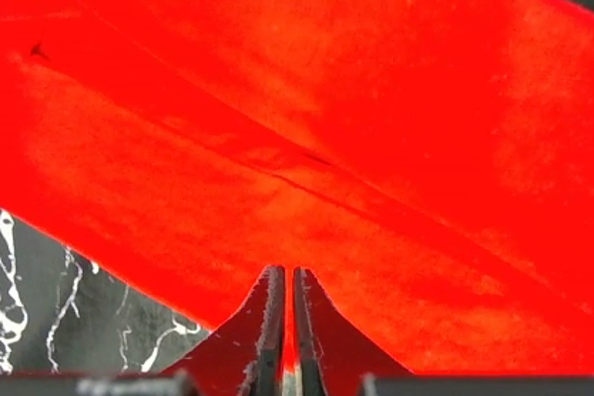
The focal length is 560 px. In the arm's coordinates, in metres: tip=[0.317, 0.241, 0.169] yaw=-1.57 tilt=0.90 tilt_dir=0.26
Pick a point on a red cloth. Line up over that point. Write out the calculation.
Red cloth: pixel (191, 64)
Where the gripper would land: (376, 243)
Offset right in the picture ~ -0.102 m
Offset up in the picture ~ 0.098 m
Picture right, in the arm's axes = (cos(yaw), sin(yaw)) = (cos(-1.57), sin(-1.57)) = (0.001, -1.000)
Picture up, in the arm's axes = (-sin(yaw), cos(yaw)) = (1.000, 0.001)
Move = offset right * picture right + offset up * picture up = -0.102 * (0.001, -1.000) + 0.098 * (1.000, 0.001) = (0.098, 0.102) m
Target = tip + move = (0.317, 0.241) + (0.098, 0.102) = (0.415, 0.343) m
Length of the move = sqrt(0.098**2 + 0.102**2) = 0.141 m
Lined up to begin with (within 0.02 m)? 0.141 >= 0.02, so no
